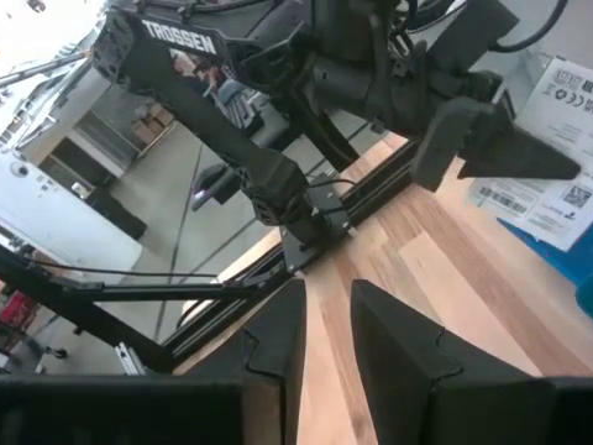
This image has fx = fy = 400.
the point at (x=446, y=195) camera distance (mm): 532
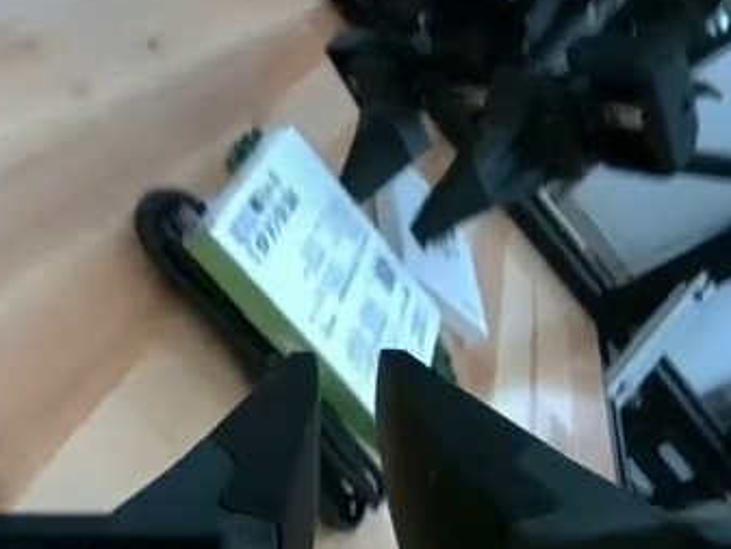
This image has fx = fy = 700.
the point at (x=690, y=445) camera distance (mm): 755
